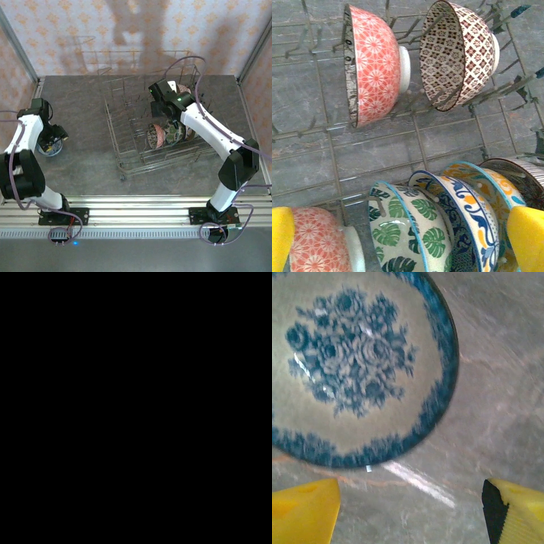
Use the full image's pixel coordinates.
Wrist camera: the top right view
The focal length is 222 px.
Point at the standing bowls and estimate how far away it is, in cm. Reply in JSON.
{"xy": [375, 62], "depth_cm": 17.6}
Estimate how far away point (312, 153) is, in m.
0.291
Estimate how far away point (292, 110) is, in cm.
29.9
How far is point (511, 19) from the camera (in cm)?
41.4
